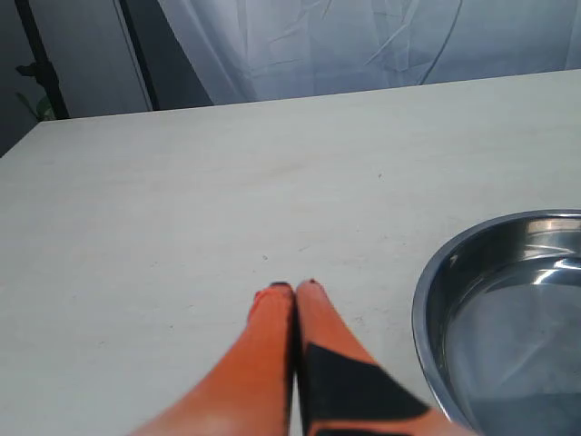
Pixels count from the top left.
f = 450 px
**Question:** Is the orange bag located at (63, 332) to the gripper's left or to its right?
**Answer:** not in frame

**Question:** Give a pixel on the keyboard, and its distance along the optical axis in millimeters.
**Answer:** no keyboard in this image

